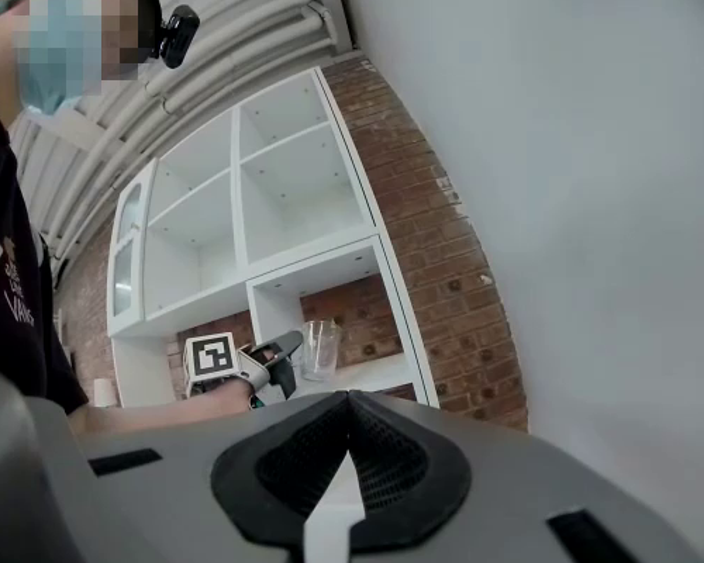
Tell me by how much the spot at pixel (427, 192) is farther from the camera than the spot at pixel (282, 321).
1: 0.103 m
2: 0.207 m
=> 2: 0.207 m
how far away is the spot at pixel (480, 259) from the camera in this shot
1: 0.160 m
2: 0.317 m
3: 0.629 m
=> 3: 0.629 m
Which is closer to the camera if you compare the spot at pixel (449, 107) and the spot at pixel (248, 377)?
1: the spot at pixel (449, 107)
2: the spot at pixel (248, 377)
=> 2: the spot at pixel (248, 377)
